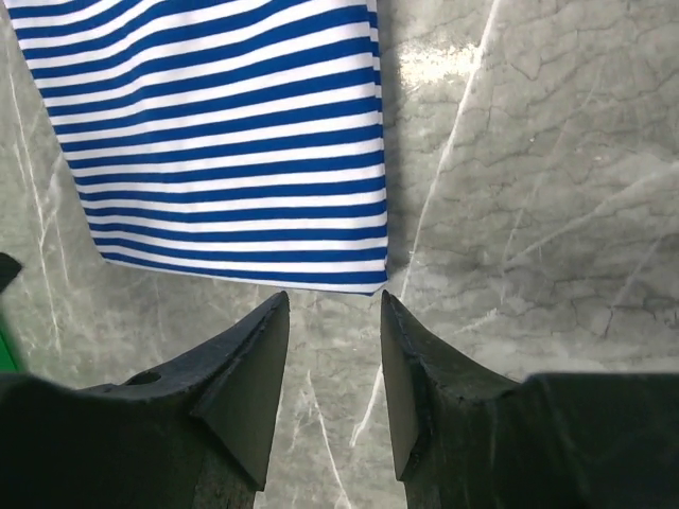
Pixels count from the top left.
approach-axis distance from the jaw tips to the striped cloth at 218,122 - 7 cm.
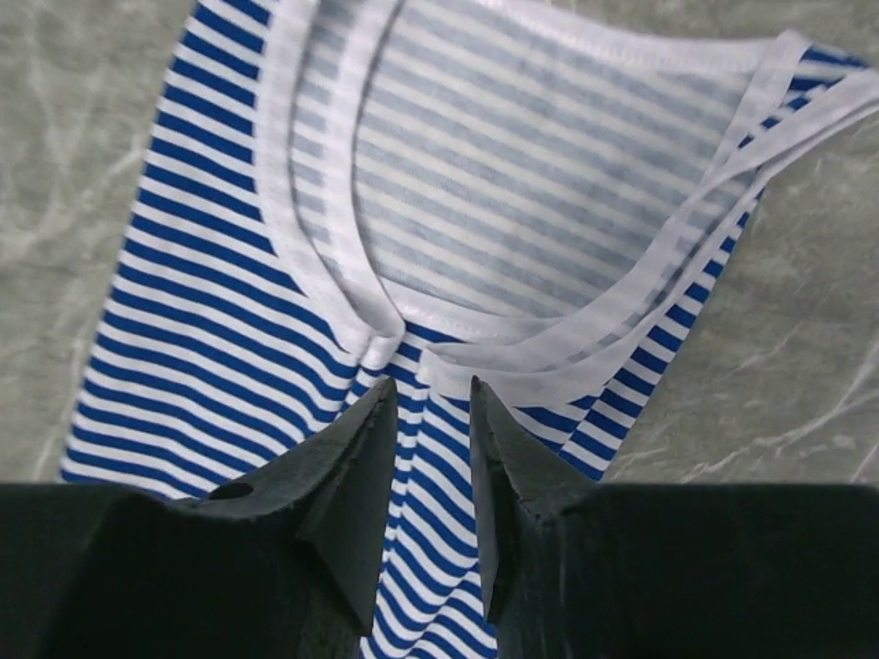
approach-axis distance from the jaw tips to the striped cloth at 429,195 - 8 cm.
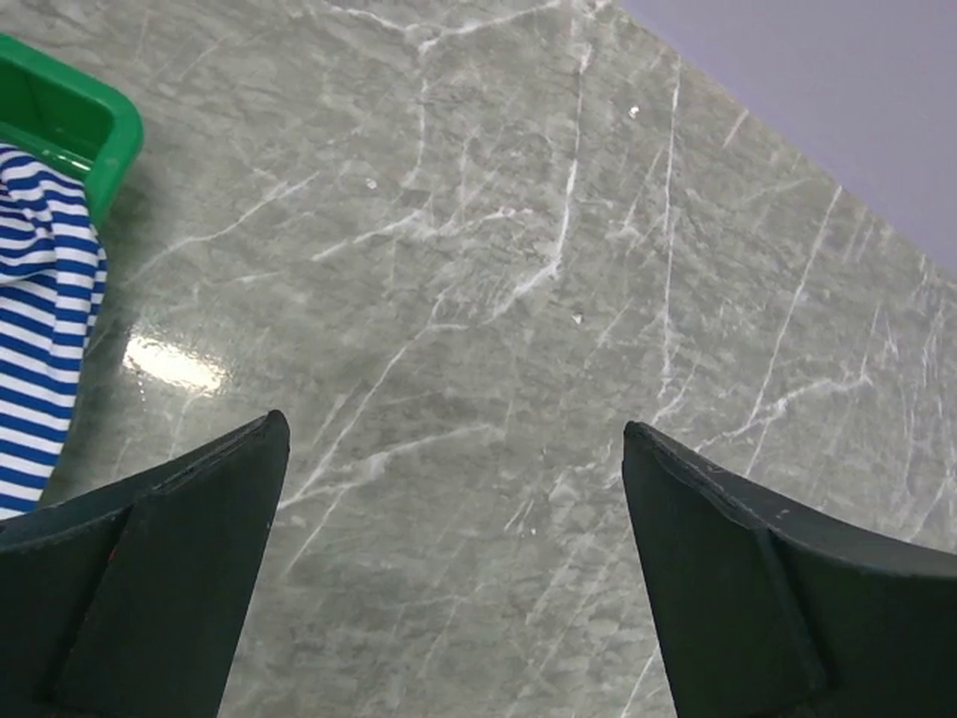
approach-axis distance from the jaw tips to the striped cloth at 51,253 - 10 cm.
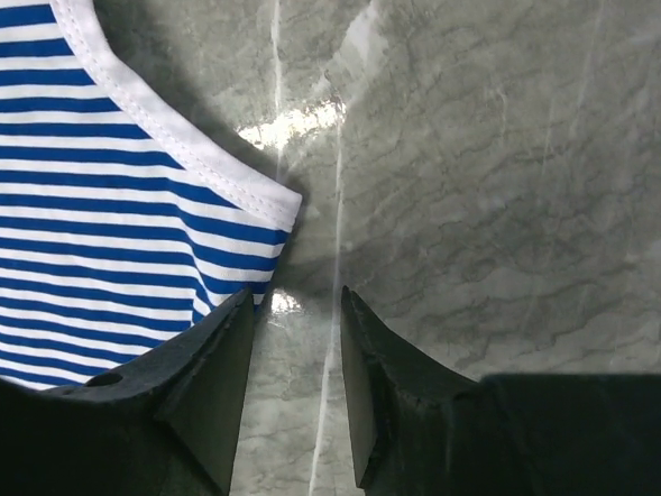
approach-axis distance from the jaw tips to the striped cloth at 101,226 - 3 cm.
